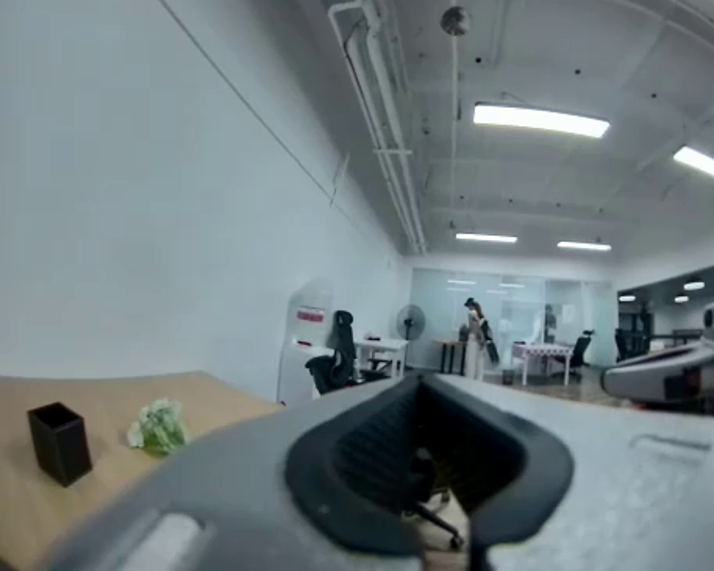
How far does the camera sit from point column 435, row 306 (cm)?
509.1 cm.
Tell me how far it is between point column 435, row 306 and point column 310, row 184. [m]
4.082 m.
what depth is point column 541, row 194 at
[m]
3.529 m.
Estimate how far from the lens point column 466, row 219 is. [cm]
498.4 cm.
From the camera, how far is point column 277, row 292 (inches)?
66.8 in.
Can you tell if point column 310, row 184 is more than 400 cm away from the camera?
No.
